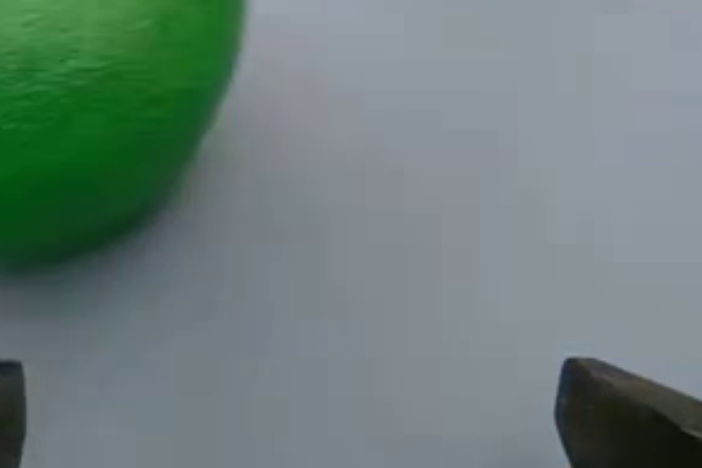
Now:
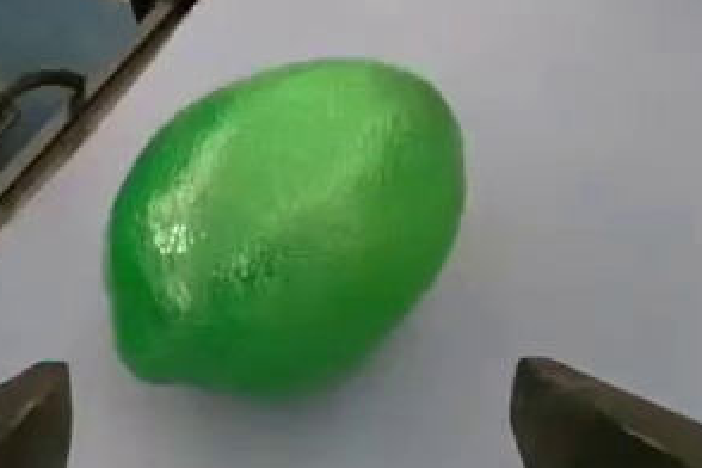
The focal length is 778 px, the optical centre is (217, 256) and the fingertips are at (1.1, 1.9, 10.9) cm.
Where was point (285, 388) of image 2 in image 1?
[22, 250]
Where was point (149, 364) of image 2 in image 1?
out of view
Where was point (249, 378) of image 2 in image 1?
out of view
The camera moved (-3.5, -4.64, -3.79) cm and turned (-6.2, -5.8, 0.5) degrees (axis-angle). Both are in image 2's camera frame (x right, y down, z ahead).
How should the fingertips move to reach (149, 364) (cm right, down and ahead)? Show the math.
Same point in image 1: out of view, so can't triangulate
Depth ≈ 15.6 cm
Right of the camera = (x - centre x) × depth / focal length = (149 - 217) × 15.6 / 778 = -1.4 cm
Down from the camera = (y - centre y) × depth / focal length = (364 - 256) × 15.6 / 778 = 2.2 cm
Offset = (right, down, depth) - fingertips = (-1.4, 2.2, 15.6) - (1.1, 1.9, 10.9) = (-2.5, 0.3, 4.7) cm
Would closing now pinch that exact spot? no
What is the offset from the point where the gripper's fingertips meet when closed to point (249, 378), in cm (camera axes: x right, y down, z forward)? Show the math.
Same point in image 1: out of view, so can't triangulate
Depth ≈ 15.4 cm
Right of the camera = (x - centre x) × depth / focal length = (249 - 217) × 15.4 / 778 = 0.6 cm
Down from the camera = (y - centre y) × depth / focal length = (378 - 256) × 15.4 / 778 = 2.4 cm
Offset = (right, down, depth) - fingertips = (0.6, 2.4, 15.4) - (1.1, 1.9, 10.9) = (-0.5, 0.5, 4.5) cm
Would closing now pinch that exact spot? no
